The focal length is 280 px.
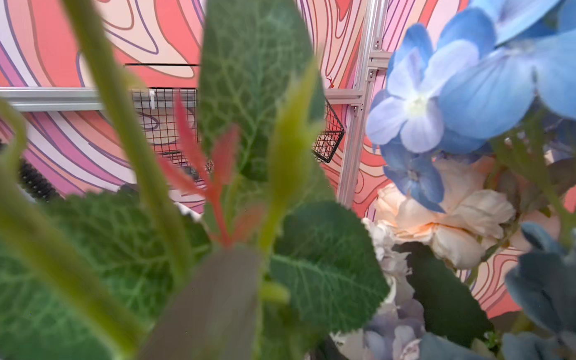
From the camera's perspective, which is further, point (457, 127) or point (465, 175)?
point (465, 175)

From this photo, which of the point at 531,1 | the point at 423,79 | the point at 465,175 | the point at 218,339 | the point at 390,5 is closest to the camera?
the point at 218,339

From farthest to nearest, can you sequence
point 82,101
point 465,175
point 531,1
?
1. point 82,101
2. point 465,175
3. point 531,1

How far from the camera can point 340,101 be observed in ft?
2.268

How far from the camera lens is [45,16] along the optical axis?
15.33 inches

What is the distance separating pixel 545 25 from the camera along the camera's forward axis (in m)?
0.090

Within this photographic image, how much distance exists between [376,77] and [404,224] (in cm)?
61.0

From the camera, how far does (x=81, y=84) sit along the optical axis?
1.432ft

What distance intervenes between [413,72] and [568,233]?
0.082 m

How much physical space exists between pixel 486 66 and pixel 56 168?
587mm

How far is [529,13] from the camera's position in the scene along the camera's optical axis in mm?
89

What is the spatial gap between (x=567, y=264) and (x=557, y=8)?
0.072 metres

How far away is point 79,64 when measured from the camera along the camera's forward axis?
42.7cm

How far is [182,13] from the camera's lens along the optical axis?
0.476 metres

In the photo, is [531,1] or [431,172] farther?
[431,172]

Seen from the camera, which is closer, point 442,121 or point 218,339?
point 218,339

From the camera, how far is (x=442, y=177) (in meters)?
0.142

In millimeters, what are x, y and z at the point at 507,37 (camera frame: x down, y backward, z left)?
(-42, -93, -69)

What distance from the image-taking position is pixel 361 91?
0.711m

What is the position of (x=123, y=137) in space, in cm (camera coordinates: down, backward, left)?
(-0.9, -6.1, 3.7)

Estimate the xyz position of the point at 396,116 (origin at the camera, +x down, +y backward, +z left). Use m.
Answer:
(-0.025, -0.120, -0.045)

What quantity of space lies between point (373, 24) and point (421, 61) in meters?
0.635

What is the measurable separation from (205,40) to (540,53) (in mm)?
98
